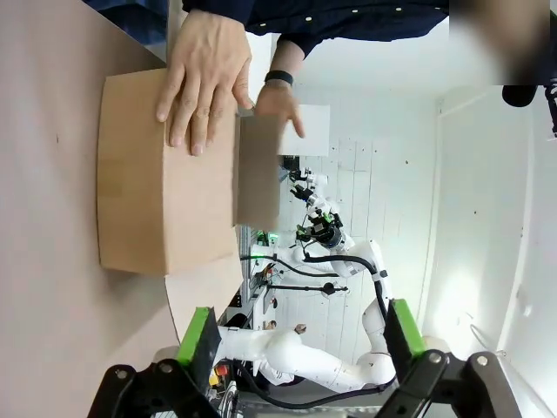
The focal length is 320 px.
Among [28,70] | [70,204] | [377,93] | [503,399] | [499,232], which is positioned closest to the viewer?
[503,399]

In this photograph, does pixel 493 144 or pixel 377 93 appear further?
pixel 377 93

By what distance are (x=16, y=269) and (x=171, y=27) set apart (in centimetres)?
34.8

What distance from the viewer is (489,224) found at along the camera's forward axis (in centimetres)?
233.8

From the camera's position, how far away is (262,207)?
637 millimetres

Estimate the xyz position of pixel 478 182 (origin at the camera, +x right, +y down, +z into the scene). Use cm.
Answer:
(185.1, -29.0, 251.0)

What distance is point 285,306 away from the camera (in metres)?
3.41

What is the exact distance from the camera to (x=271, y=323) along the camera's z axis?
276.6 cm

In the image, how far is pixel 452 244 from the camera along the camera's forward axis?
2.94 m

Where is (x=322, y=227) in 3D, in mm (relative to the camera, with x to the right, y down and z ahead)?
(145, 46, 1026)

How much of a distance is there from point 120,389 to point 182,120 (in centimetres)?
30.5

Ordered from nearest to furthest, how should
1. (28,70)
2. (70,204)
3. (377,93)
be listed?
1. (28,70)
2. (70,204)
3. (377,93)

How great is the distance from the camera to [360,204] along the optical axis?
3345mm

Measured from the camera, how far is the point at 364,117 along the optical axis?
3.17 meters

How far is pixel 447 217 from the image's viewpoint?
10.008 feet

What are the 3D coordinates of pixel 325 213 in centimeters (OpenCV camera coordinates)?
(15.4, 0.0, 103.3)

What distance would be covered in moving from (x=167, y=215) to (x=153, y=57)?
0.29 meters

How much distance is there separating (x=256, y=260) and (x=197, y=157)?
1764 millimetres

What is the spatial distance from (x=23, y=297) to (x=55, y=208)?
0.10 m

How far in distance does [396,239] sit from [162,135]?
11.097 feet

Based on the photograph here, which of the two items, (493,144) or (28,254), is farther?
(493,144)

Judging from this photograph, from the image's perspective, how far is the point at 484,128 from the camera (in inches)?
93.44
